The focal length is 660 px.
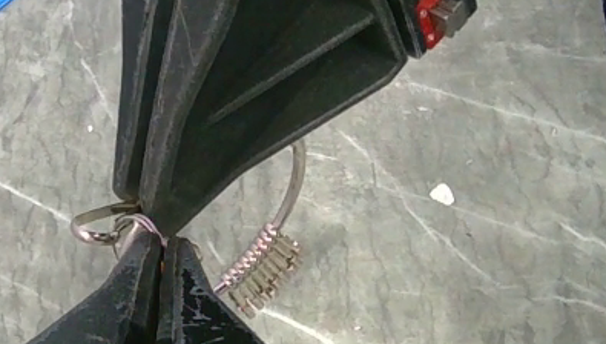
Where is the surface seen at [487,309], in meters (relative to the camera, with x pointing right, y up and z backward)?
(0.072, -0.055, -0.278)

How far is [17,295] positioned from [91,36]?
153 millimetres

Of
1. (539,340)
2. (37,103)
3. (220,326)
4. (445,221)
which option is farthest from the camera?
(37,103)

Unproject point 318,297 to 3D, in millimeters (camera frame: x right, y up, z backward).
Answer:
(6, -54, -290)

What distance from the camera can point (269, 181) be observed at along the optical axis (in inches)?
12.40

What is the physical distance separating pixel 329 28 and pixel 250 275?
157mm

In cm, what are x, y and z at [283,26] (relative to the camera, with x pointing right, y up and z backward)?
(-0.5, 3.4, -15.8)

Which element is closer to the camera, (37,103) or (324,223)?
(324,223)

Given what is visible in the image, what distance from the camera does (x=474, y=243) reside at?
290 millimetres

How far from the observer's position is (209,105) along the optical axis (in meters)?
0.157

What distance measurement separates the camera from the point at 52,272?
312 millimetres

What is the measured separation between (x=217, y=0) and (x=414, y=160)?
0.192 metres

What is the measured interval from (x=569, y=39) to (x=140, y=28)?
0.764ft

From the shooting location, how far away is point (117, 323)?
90mm

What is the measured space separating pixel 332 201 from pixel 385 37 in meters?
0.150

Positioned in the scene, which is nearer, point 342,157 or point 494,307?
point 494,307

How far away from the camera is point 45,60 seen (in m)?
0.368

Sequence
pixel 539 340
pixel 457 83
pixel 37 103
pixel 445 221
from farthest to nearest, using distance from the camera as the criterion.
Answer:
pixel 37 103, pixel 457 83, pixel 445 221, pixel 539 340

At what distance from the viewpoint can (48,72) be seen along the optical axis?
364 millimetres

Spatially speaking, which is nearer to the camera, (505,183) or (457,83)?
(505,183)

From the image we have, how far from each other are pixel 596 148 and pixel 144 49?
216mm

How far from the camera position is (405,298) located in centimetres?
28.4

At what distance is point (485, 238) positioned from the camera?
291 mm
